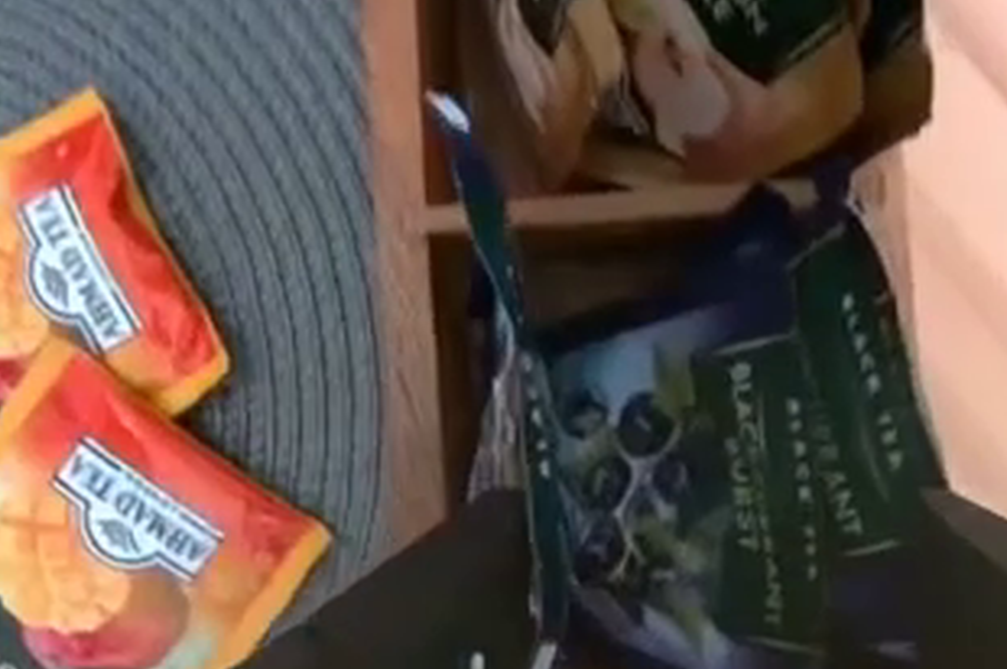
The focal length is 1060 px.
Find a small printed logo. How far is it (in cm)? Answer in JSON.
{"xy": [147, 530], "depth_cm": 19.4}
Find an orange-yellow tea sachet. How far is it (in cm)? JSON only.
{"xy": [17, 254], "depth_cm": 19.8}
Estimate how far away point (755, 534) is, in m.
0.137
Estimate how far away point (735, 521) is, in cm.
13.9
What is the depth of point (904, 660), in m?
0.126
